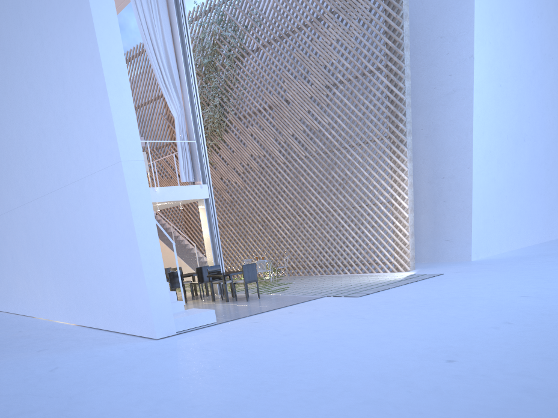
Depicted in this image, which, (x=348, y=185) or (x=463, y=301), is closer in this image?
(x=463, y=301)

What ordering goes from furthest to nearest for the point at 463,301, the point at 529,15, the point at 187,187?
the point at 529,15
the point at 187,187
the point at 463,301

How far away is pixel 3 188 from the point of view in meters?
6.70

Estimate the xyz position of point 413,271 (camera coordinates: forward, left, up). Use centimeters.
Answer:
(682, -180, -80)

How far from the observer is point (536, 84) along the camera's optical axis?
27.9ft

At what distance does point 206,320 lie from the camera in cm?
449

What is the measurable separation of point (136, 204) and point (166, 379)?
173 centimetres

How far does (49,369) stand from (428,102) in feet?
20.5

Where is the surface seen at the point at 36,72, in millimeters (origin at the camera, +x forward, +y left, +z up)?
(5161, 2176, 1137)

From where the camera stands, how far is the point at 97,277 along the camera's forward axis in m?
4.87

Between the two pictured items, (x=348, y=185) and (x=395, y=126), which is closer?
(x=395, y=126)

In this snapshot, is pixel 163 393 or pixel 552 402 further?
pixel 163 393

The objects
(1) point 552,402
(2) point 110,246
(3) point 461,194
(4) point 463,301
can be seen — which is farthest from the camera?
(3) point 461,194

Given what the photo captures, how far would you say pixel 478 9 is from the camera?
24.4 ft

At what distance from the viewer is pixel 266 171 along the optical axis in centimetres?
859

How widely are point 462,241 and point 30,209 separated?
5.63 m

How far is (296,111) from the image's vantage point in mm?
8052

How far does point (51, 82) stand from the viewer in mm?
4931

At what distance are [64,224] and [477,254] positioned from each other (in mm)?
5433

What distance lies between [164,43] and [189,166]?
133 cm

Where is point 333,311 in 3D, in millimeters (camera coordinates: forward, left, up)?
(4478, -495, -876)

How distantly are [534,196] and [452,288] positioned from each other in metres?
4.34

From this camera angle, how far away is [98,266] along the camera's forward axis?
480cm
